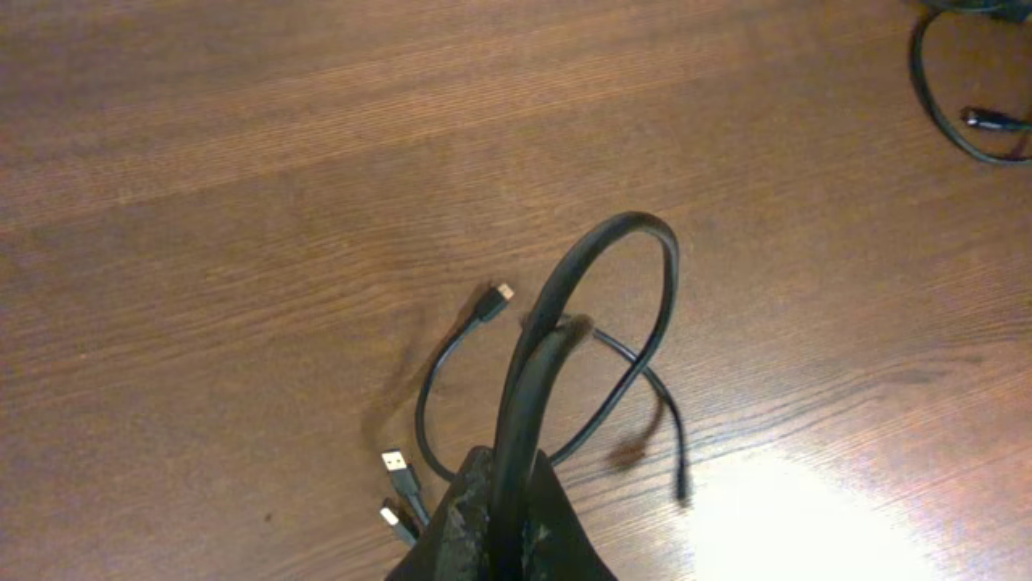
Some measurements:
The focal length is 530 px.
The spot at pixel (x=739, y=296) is 0.0 cm above the table.
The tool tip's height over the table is 25.2 cm.
